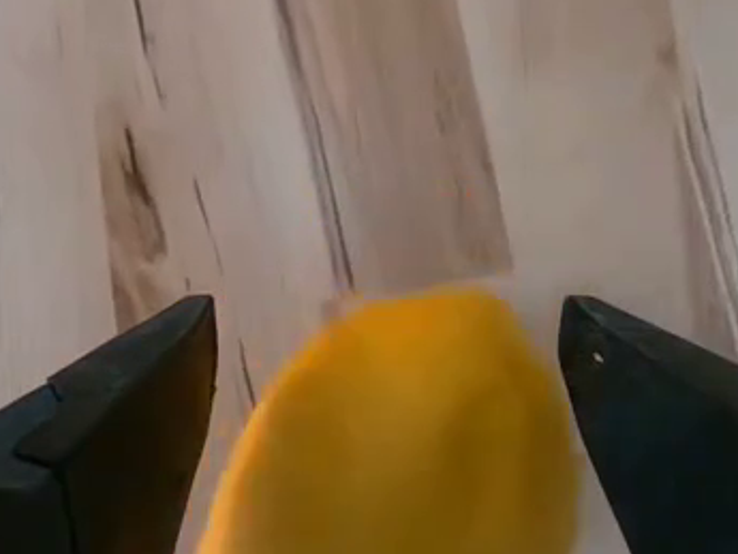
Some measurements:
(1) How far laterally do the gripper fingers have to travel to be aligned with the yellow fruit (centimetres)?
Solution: 1.0 cm to the right
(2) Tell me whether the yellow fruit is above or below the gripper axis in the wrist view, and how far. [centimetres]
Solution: 3.7 cm down
